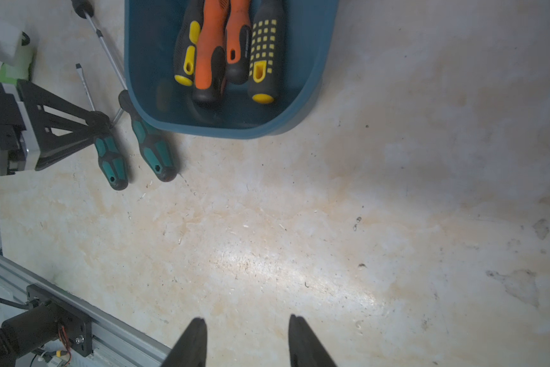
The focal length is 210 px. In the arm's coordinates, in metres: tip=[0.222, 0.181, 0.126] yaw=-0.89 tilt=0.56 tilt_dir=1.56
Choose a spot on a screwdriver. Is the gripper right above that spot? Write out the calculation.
Screwdriver: pixel (264, 72)
Going straight down, the gripper lands at: (304, 243)
Offset right in the picture ≈ -0.029 m
Offset up in the picture ≈ 0.133 m
Picture right, in the arm's axes = (cos(yaw), sin(yaw)) = (cos(-0.89), sin(-0.89)) = (0.629, -0.777)
Picture up, in the arm's axes = (-sin(yaw), cos(yaw)) = (0.777, 0.629)
Move = offset right × picture right + offset up × picture up = -0.029 × (0.629, -0.777) + 0.133 × (0.777, 0.629) = (0.085, 0.106) m
Target = tip + move = (0.222, 0.181) + (0.085, 0.106) = (0.307, 0.287) m
Length of the move = √(0.085² + 0.106²) = 0.136 m
Lined up (within 0.02 m)? 0.136 ≥ 0.02, so no
